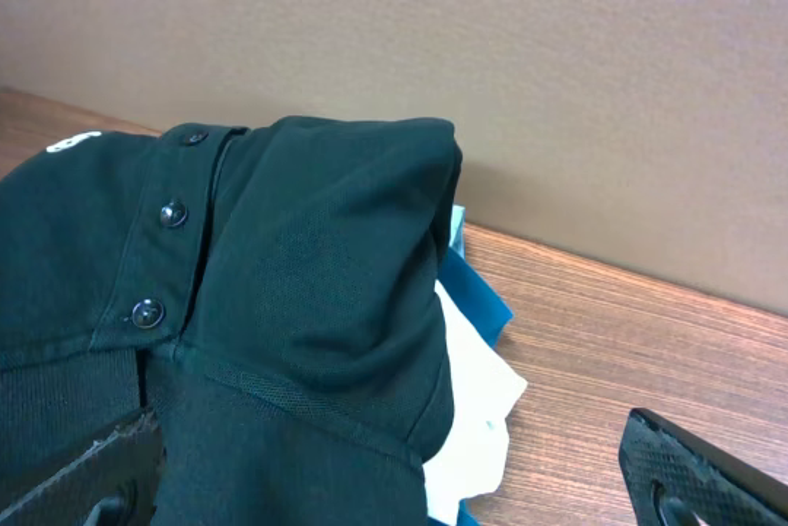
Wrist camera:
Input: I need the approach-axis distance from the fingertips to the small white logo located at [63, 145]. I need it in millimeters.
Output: Around 139 millimeters to go.
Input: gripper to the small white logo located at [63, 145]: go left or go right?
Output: Looks like left.
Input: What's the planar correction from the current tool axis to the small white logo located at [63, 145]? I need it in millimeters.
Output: You'd move 147 millimeters left and 28 millimeters up.
